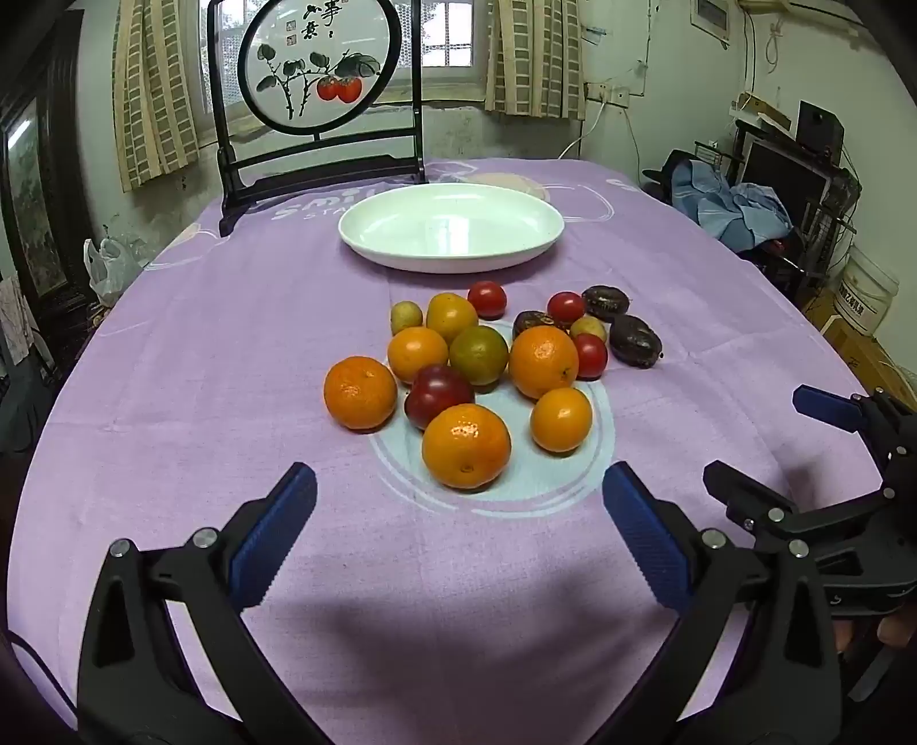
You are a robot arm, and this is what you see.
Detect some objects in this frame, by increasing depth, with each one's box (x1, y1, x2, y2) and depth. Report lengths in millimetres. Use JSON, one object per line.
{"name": "orange fruit", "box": [422, 403, 511, 489], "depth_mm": 158}
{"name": "orange fruit", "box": [530, 387, 593, 453], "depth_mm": 179}
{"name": "orange fruit", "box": [323, 356, 397, 430], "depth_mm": 190}
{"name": "orange fruit", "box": [508, 326, 579, 399], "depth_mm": 201}
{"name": "orange fruit", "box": [387, 326, 449, 385], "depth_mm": 216}
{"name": "red cherry tomato", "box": [573, 334, 608, 380], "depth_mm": 224}
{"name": "dark brown dried fruit", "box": [609, 315, 663, 368], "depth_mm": 233}
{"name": "orange fruit", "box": [426, 293, 479, 344], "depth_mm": 242}
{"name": "dark brown dried fruit", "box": [512, 311, 560, 339], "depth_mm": 248}
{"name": "small yellow-green fruit", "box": [390, 301, 424, 336], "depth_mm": 257}
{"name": "red cherry tomato", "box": [547, 292, 586, 327], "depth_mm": 264}
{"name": "red cherry tomato", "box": [467, 281, 507, 320], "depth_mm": 272}
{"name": "dark brown dried fruit", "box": [582, 285, 630, 323], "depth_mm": 276}
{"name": "red cherry tomato", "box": [316, 76, 340, 101], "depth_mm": 397}
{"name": "red cherry tomato", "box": [338, 77, 362, 104], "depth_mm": 400}
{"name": "white oval plate", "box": [339, 183, 565, 274], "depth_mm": 407}

